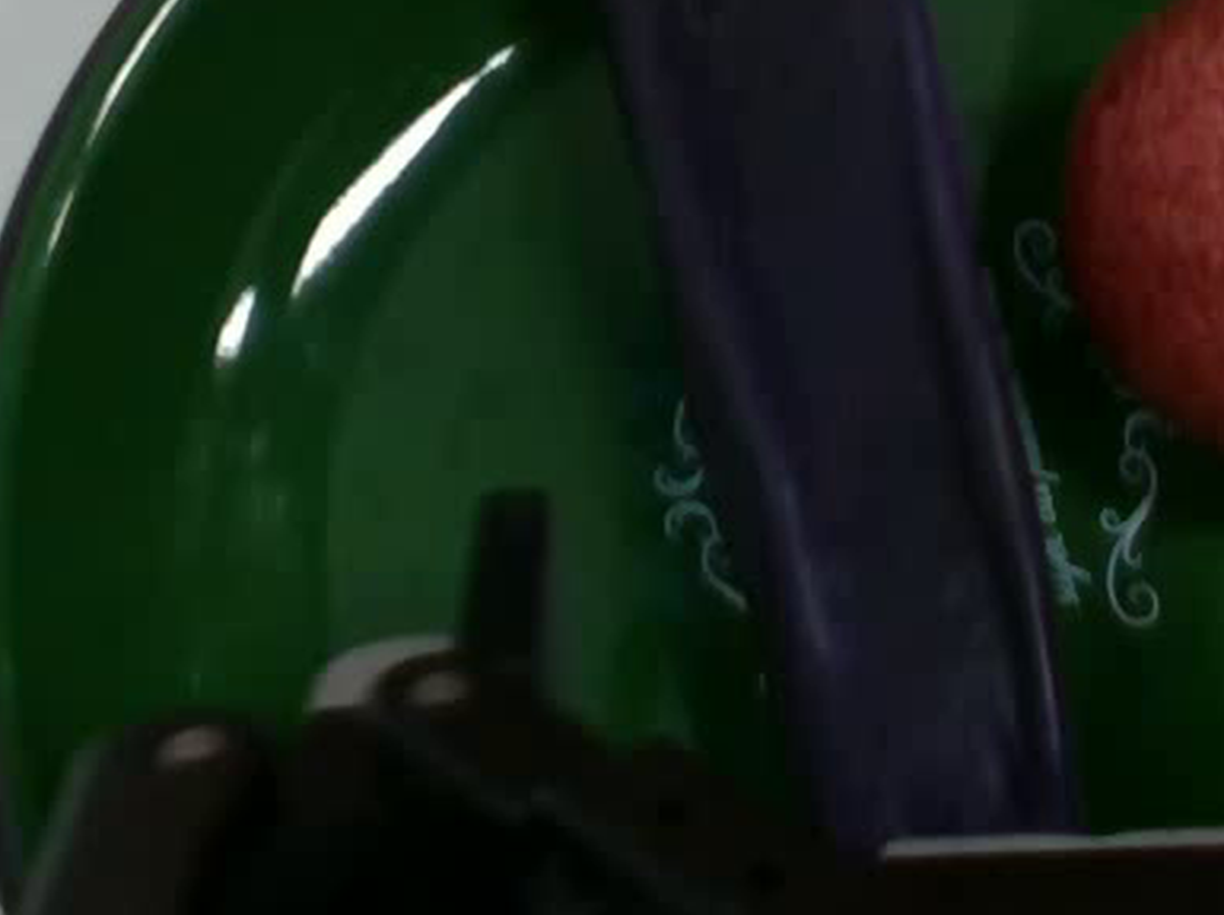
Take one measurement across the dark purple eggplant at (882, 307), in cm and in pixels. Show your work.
True span ≈ 3.4 cm
Endpoints: (686, 351), (990, 284)
Apparent span = √((990 - 686)² + (351 - 284)²) = 311 px
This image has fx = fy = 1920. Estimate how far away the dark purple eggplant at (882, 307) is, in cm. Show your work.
Depth = focal length × true span / apparent span = 1920 × 3.4 / 311 = 21.0 cm
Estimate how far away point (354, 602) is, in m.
0.229
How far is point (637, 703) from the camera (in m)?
0.224
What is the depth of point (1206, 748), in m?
0.219
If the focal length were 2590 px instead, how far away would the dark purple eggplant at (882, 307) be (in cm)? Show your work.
Depth = focal length × true span / apparent span = 2590 × 3.4 / 311 = 28.3 cm
